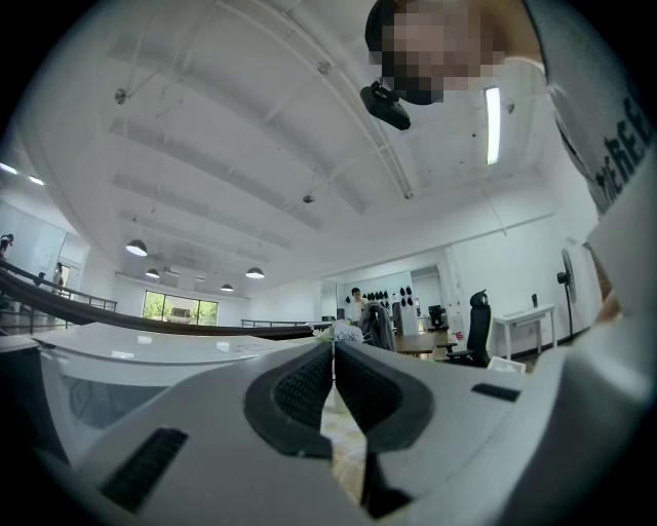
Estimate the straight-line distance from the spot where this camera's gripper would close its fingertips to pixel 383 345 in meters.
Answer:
0.976

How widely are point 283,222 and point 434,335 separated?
426.1 centimetres

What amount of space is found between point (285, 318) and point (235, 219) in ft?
11.435

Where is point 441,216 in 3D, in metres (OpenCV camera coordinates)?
(2.211, -0.934, 2.619)

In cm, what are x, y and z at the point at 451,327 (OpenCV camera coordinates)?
(278.7, 148.5, 289.5)

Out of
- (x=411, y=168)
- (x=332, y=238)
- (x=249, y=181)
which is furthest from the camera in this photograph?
(x=332, y=238)

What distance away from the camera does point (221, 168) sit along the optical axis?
2.448 meters

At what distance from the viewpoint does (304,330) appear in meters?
0.998

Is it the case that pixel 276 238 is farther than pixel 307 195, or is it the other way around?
pixel 276 238

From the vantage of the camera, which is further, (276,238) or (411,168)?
(276,238)

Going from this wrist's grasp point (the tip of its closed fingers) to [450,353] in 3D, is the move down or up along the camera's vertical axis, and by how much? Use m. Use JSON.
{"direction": "down", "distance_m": 0.759}

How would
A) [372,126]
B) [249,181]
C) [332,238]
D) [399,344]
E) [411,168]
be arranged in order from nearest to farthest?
1. [399,344]
2. [372,126]
3. [411,168]
4. [249,181]
5. [332,238]

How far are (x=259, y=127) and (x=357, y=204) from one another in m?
2.610

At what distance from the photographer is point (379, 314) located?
3.087ft

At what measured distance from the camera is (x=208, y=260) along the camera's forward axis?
5.104 m

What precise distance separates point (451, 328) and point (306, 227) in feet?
15.199

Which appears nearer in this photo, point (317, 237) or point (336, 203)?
point (336, 203)

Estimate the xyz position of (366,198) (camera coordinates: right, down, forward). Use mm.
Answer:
(868, -1541, 3485)

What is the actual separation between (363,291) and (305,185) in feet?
13.196

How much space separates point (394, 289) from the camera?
486.7 centimetres

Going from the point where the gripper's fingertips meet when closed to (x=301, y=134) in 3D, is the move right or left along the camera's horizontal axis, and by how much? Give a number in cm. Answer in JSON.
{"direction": "left", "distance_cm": 47.6}

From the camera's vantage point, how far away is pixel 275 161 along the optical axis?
2503mm

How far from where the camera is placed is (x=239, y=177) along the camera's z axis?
9.008 ft

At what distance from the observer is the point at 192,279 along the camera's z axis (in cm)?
467.1

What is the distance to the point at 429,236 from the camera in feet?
8.852

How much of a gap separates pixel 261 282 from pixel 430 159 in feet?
21.305

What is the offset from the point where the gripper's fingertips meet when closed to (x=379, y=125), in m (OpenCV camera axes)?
(0.655, -1.930, 1.536)
